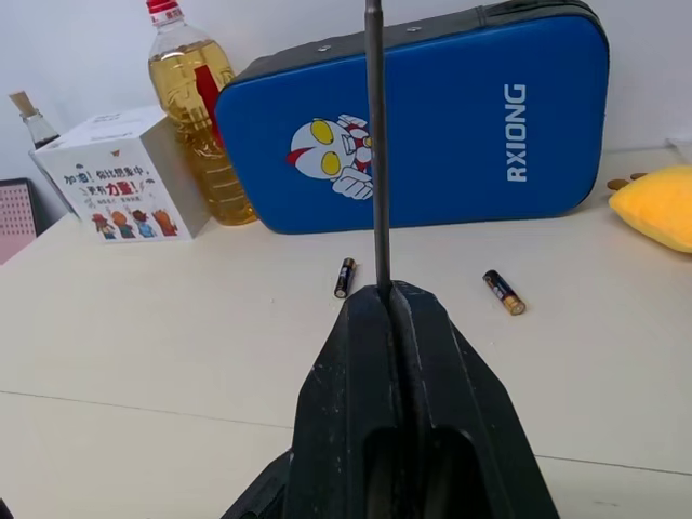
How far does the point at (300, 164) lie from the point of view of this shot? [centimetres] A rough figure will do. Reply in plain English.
From the viewpoint of this photo, the point at (300, 164) is 47 centimetres away.

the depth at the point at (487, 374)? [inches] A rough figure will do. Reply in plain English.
Measured from the camera, the point at (487, 374) is 3 inches away.

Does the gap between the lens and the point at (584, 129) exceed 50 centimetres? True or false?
False.

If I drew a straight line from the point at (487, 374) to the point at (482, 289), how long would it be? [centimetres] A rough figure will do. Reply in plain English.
The distance of the point at (487, 374) from the point at (482, 289) is about 34 centimetres.

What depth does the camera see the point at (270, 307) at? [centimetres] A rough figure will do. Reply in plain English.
The distance from the camera to the point at (270, 307) is 44 centimetres.

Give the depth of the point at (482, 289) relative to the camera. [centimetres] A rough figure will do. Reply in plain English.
The point at (482, 289) is at a depth of 39 centimetres.

